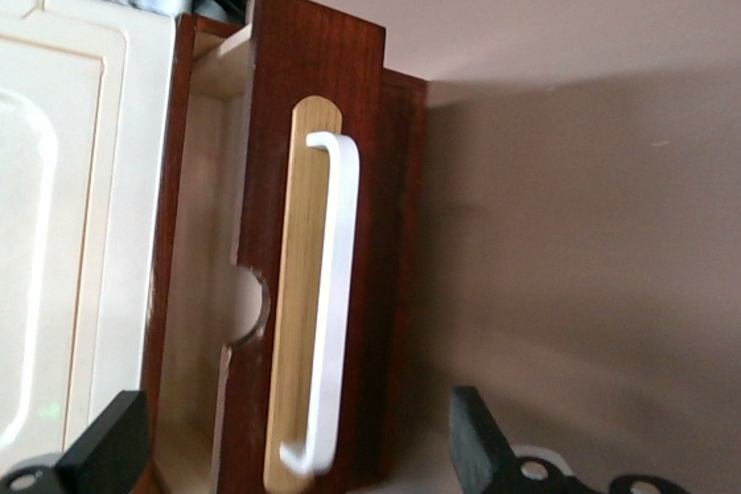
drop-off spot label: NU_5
Operator: How far past the fingertips, in the pointing direction, is the handle near column 330, row 307 in m? Reply in plain English.
Robot: Around 0.079 m forward.
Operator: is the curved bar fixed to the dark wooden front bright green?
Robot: no, that bar is white.
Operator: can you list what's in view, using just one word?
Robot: drawer
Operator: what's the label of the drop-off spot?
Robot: NU_5
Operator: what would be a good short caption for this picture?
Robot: open drawer seen by a gripper
Operator: left/right distance from the fingertips to the handle near column 330, row 307
Report lengths in m. Reply in plain English.
Robot: Just about 0.012 m to the right.
